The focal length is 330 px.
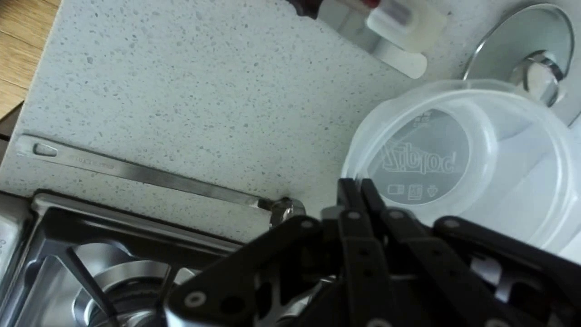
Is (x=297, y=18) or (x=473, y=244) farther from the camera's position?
(x=297, y=18)

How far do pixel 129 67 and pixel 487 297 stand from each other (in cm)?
30.2

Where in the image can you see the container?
(427, 163)

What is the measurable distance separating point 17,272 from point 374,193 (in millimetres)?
339

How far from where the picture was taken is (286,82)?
1.102 feet

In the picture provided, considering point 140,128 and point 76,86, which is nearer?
point 76,86

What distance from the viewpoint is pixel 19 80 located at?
0.982m

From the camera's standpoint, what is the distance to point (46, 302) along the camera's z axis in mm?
401

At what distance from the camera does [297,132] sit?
367 millimetres

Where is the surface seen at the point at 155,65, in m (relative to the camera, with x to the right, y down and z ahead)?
(-0.120, -0.087, 0.292)

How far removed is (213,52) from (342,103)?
0.480ft

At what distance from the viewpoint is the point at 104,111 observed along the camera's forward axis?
0.972ft

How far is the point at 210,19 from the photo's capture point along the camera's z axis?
28.7 cm

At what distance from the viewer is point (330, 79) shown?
350 mm

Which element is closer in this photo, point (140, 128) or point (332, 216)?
point (332, 216)

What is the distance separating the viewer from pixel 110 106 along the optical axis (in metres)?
0.296

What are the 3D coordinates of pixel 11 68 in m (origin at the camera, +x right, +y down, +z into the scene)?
(-0.814, -0.279, 0.962)

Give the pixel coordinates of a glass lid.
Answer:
[503, 45]

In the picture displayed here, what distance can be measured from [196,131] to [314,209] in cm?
18.2
